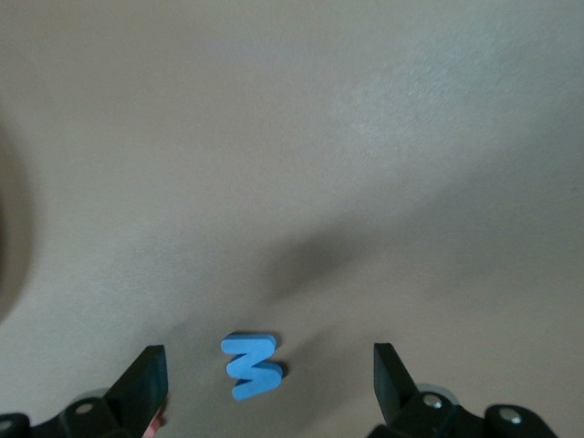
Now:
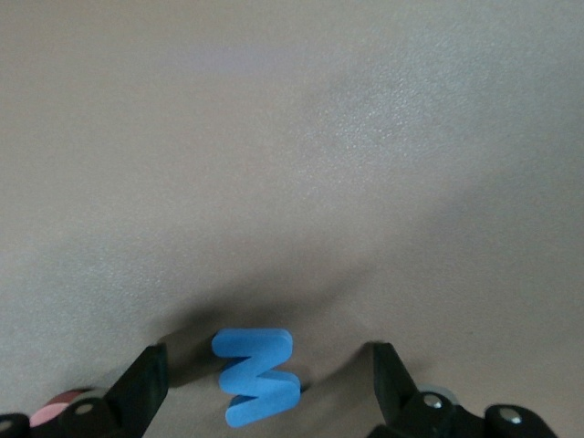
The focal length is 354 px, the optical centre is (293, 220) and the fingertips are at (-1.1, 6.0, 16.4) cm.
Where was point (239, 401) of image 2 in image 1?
[241, 382]
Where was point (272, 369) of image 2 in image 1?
[261, 361]
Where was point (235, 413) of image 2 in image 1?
[238, 391]
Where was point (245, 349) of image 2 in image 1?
[243, 348]
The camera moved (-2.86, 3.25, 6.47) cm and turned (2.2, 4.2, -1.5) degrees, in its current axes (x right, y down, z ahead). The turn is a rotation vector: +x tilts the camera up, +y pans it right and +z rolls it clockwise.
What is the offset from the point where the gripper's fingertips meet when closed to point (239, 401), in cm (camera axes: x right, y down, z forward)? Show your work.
Same point in image 1: (241, 382)
Lens distortion: small
Corrected for the turn = (241, 382) rotated by (-2.2, -4.2, 1.5) degrees = (208, 399)
Disparity in x = 208 - 239 = -31 px
Pixels from centre = 208 - 293 = -85 px
Depth = (focal length * move right - pixels from centre * move ahead) / disparity = (354 * (-2.86) - (-85) * 6.47) / (-31) = (-1012.44 - (-549.95)) / (-31) = -462.49 / (-31) = 14.9 cm
Right of the camera = (x - centre x) * depth / focal length = (239 - 293) * 14.9 / 354 = -2.3 cm
Down from the camera = (y - centre y) * depth / focal length = (401 - 220) * 14.9 / 354 = 7.6 cm
Offset = (right, down, depth) - fingertips = (-2.3, 7.6, 14.9) - (-1.1, 6.0, 16.4) = (-1.2, 1.6, -1.5) cm
Is that point where the fingertips would close? maybe
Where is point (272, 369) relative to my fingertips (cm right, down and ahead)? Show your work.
Same point in image 1: (261, 361)
Lens distortion: small
Corrected for the turn = (261, 361) rotated by (-2.2, -4.2, 1.5) degrees = (230, 377)
Disparity in x = 230 - 272 = -42 px
Pixels from centre = 230 - 293 = -63 px
Depth = (focal length * move right - pixels from centre * move ahead) / disparity = (354 * (-2.86) - (-63) * 6.47) / (-42) = (-1012.44 - (-407.61)) / (-42) = -604.83 / (-42) = 14.4 cm
Right of the camera = (x - centre x) * depth / focal length = (272 - 293) * 14.4 / 354 = -0.9 cm
Down from the camera = (y - centre y) * depth / focal length = (369 - 220) * 14.4 / 354 = 6.1 cm
Offset = (right, down, depth) - fingertips = (-0.9, 6.1, 14.4) - (-1.1, 6.0, 16.4) = (0.2, 0.1, -2.0) cm
Is that point where the fingertips would close? yes
